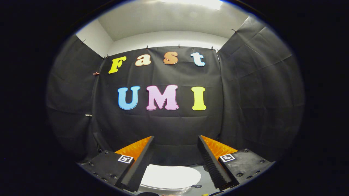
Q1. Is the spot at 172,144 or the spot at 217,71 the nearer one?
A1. spot at 172,144

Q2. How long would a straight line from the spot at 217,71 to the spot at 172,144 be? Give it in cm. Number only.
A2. 124.4

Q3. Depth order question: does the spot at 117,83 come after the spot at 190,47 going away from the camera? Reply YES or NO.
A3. NO

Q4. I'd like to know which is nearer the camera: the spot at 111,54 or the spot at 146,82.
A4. spot at 146,82

